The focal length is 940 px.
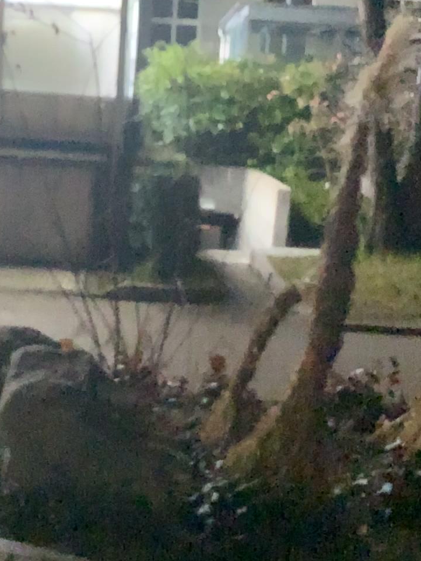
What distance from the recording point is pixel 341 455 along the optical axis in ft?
13.1

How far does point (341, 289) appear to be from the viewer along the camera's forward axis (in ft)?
10.9

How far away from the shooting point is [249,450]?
3.44 m

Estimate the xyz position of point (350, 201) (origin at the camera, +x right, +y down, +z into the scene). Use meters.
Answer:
(0.47, -0.27, 3.23)

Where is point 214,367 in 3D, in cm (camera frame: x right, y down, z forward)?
(2, 38, 415)

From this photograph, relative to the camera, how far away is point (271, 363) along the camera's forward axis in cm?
405

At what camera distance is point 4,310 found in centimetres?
455

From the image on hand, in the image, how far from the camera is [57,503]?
3.27 metres

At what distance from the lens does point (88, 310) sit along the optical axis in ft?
14.4

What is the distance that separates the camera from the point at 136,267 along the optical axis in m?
4.54

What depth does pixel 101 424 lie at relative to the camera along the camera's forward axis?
3.39m
